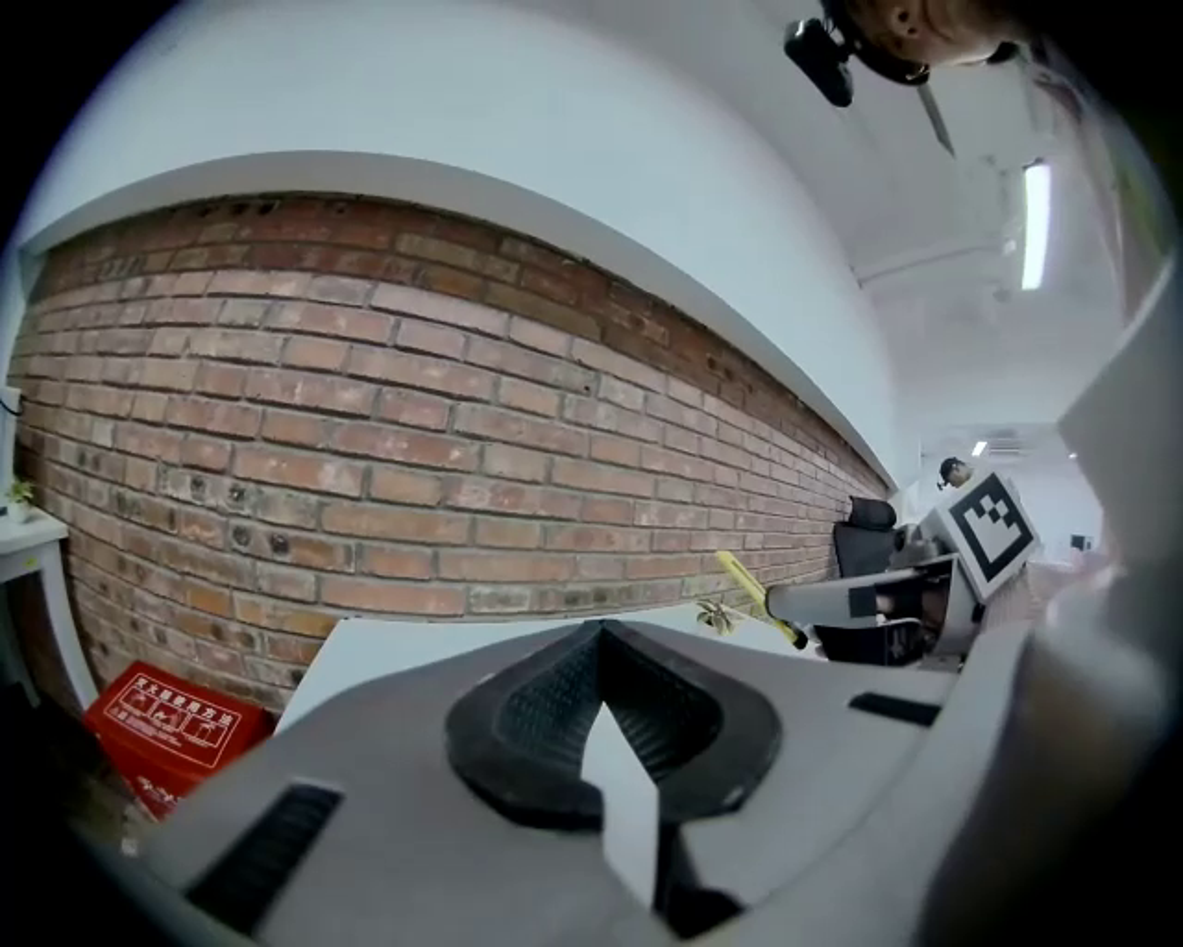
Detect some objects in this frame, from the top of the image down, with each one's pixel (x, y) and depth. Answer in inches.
small green plant: [712, 614]; 16.7 in
white side table: [359, 650]; 10.3 in

